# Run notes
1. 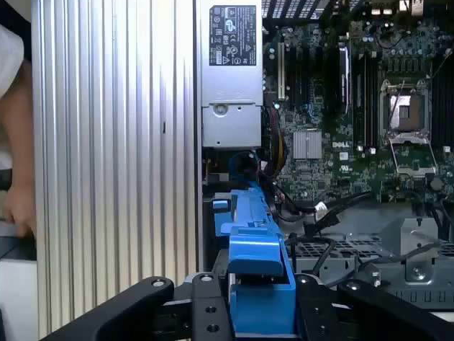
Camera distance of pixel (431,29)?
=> 43.8 cm
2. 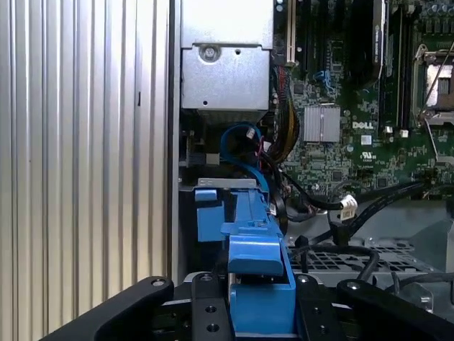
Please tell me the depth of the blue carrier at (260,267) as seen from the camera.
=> 10.4 cm
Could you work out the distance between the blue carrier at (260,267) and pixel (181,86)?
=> 14.4 cm
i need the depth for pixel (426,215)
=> 37.0 cm
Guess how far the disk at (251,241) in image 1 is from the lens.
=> 11.1 cm
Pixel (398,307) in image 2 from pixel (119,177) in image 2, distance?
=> 33.8 cm
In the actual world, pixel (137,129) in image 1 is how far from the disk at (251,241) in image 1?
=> 40.1 cm
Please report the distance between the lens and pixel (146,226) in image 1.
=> 46.9 cm
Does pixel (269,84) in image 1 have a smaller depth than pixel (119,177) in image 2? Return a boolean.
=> false
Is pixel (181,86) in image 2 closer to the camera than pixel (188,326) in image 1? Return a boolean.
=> false
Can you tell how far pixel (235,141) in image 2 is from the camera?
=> 29.6 cm
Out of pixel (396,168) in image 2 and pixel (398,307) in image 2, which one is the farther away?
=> pixel (396,168) in image 2
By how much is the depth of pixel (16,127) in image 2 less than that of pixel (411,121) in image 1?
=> 8.1 cm
